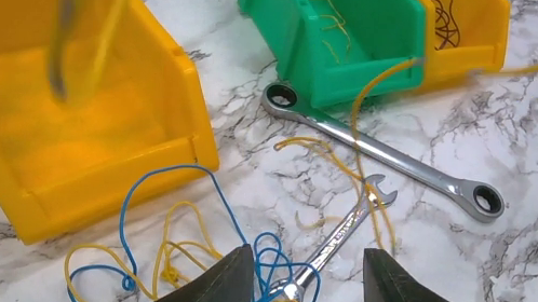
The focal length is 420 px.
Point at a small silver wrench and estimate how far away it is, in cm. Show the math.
Position in the image: (479, 198)
Edge pixels: (264, 93), (503, 212)
Span in the image = sqrt((503 - 264)^2 + (212 - 93)^2) = 267 px
True span: about 23.0 cm
Distance from the camera = focal length * true span / span in the image = 420 * 23.0 / 267 = 36.2 cm
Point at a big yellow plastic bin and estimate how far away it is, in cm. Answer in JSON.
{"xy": [467, 23], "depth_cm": 46.2}
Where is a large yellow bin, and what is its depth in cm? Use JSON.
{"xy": [61, 166], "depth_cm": 27.7}
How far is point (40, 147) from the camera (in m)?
0.279
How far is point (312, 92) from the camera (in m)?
0.341
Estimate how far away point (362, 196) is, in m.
0.342
